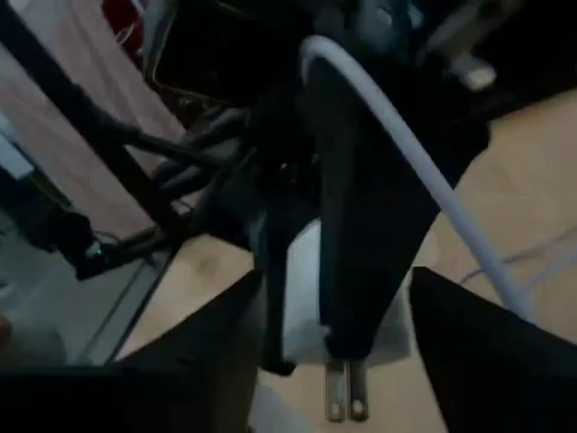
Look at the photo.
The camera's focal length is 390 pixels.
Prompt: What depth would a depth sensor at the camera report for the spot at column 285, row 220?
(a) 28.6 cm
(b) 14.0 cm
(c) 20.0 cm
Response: b

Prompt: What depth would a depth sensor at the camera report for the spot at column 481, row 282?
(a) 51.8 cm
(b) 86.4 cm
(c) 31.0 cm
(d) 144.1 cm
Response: c

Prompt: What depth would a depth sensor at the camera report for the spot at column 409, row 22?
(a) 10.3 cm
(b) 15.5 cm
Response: a

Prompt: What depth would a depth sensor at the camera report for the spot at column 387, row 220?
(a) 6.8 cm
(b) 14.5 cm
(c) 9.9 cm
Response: c

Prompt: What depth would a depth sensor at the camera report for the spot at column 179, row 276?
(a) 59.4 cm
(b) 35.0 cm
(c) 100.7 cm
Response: a

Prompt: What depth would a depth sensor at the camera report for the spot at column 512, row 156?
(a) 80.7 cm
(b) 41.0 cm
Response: b

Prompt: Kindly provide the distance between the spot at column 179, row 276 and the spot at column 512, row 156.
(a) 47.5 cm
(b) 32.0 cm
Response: a

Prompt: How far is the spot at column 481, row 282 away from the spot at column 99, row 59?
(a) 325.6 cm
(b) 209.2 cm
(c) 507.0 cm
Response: b

